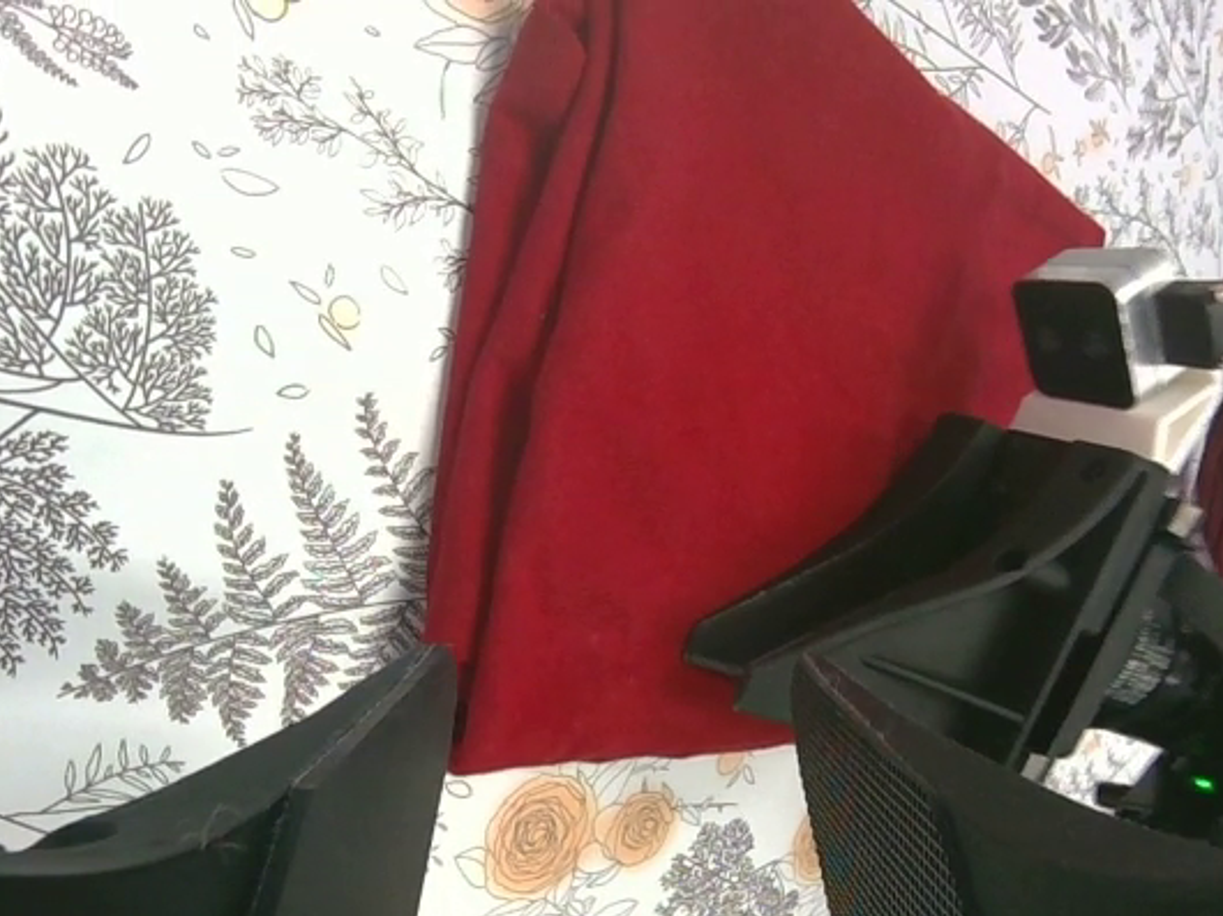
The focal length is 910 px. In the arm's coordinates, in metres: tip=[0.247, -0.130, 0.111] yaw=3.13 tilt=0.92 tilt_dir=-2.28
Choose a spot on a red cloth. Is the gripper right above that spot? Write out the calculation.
Red cloth: pixel (751, 248)
Where the gripper would land: (369, 569)
Error right in the picture ~ 0.110 m
Error up in the picture ~ 0.081 m
Picture right, in the arm's axes = (cos(yaw), sin(yaw)) = (cos(3.13), sin(3.13)) = (-1.000, 0.012)
Picture up, in the arm's axes = (-sin(yaw), cos(yaw)) = (-0.012, -1.000)
Move = error right * picture right + error up * picture up = 0.110 * (-1.000, 0.012) + 0.081 * (-0.012, -1.000) = (-0.111, -0.080) m
Target = tip + move = (0.247, -0.130) + (-0.111, -0.080) = (0.136, -0.210) m
Distance to move = sqrt((-0.111)**2 + (-0.080)**2) = 0.137 m
Lined up (within 0.02 m)? 0.137 >= 0.02, so no
